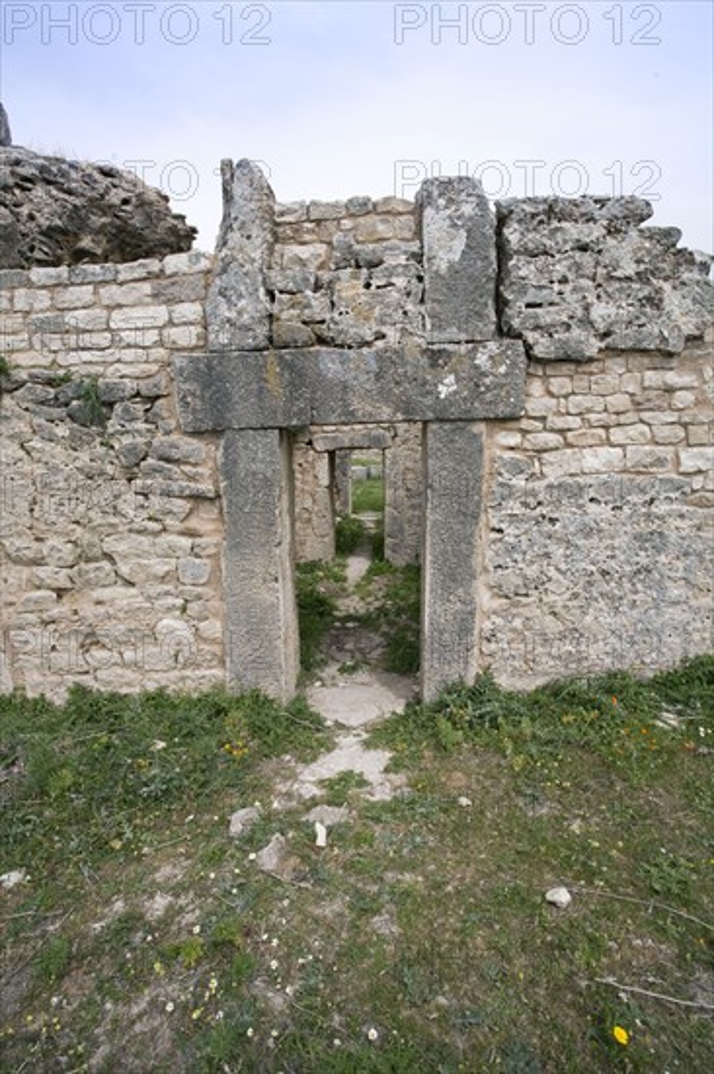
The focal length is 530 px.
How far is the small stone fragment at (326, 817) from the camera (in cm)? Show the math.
Endpoints: (305, 815), (348, 820)
True size ≈ 23.4 cm
Size in pixels = √((348 − 305)² + (820 − 815)²) = 43 px
Distance = focal length × true size / size in pixels = 530 × 23.4 / 43 = 288.4 cm
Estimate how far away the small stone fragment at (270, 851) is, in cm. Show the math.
Endpoints: (285, 840), (258, 867)
True size ≈ 19.1 cm
Size in pixels = √((285 − 258)² + (867 − 840)²) = 38 px
Distance = focal length × true size / size in pixels = 530 × 19.1 / 38 = 266.4 cm
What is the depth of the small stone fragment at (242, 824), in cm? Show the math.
Endpoints: (255, 806), (229, 835)
True size ≈ 21.3 cm
Size in pixels = √((255 − 229)² + (835 − 806)²) = 39 px
Distance = focal length × true size / size in pixels = 530 × 21.3 / 39 = 289.5 cm
